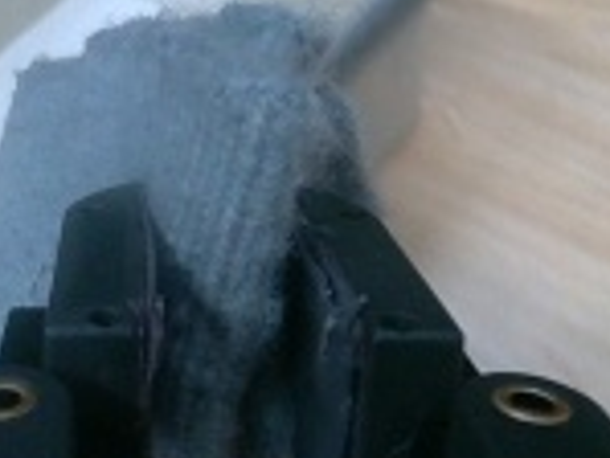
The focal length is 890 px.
Operator: The held glove at [178, 141] is less than 5 centimetres from camera, true? Answer yes or no.
Robot: No.
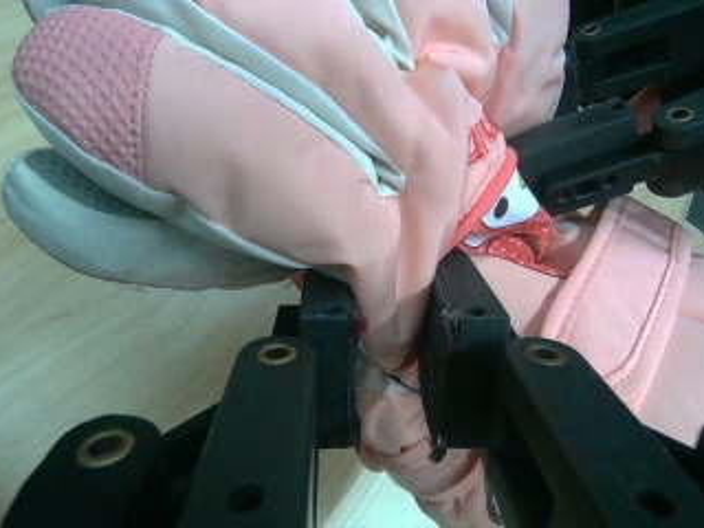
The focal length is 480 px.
Operator: Point [381, 133] is less than 4 centimetres from camera, true? Answer yes or no.
Robot: No.
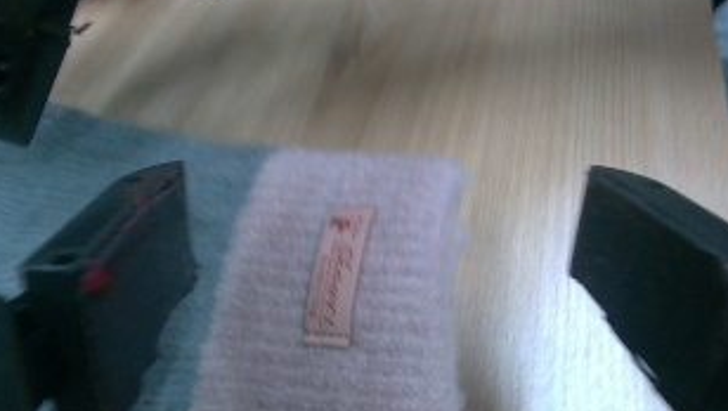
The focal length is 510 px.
Operator: Point [294, 88] is less than 38 centimetres from camera, true? Answer yes or no.
Robot: Yes.
